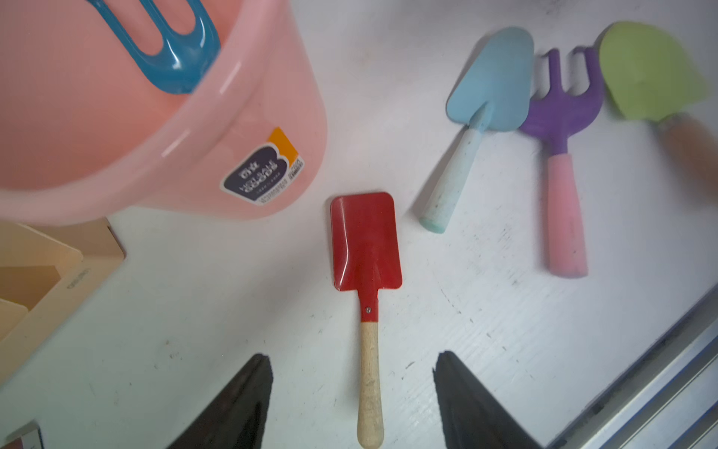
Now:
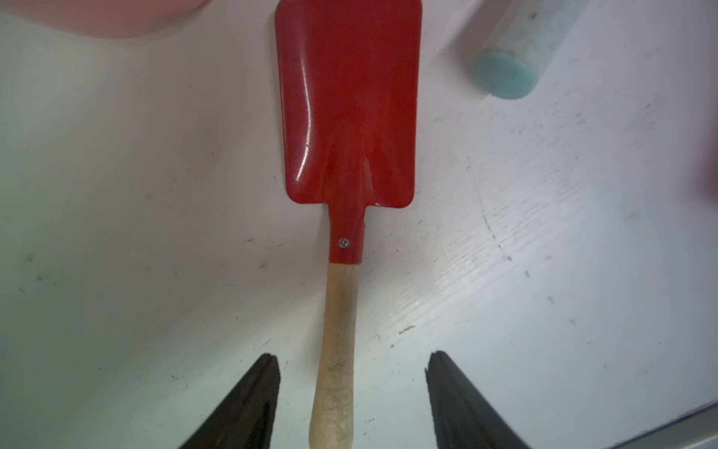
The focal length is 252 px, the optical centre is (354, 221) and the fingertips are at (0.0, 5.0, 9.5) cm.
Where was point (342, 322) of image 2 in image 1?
[370, 355]
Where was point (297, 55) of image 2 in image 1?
[340, 219]
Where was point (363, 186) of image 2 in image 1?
[375, 278]
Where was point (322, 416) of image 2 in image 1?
[365, 415]
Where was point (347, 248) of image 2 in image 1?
[370, 313]
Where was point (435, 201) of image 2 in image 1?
[414, 284]
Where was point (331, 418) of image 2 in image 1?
[370, 415]
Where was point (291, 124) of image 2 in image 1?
[337, 250]
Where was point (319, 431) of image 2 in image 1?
[363, 425]
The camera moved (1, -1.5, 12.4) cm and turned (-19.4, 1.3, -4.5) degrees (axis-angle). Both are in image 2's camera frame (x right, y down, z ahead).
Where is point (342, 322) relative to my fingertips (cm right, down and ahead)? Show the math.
In image 1: (370, 355)
Lens distortion: small, but non-square pixels can throw off triangulation
Depth by eye ≈ 12.5 cm
Right of the camera ≈ -0.6 cm
Down from the camera ≈ 4.7 cm
Offset = (right, down, depth) − fingertips = (-0.6, 4.7, 12.5) − (0.0, 5.0, 9.5) = (-0.6, -0.3, 3.0) cm
Between the fingers? no
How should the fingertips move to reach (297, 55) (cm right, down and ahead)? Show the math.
In image 1: (340, 219)
Lens distortion: small, but non-square pixels can throw off triangulation
Depth by eye ≈ 11.9 cm
Right of the camera ≈ -2.7 cm
Down from the camera ≈ -7.4 cm
Offset = (right, down, depth) − fingertips = (-2.7, -7.4, 11.9) − (0.0, 5.0, 9.5) = (-2.7, -12.4, 2.4) cm
Between the fingers? no
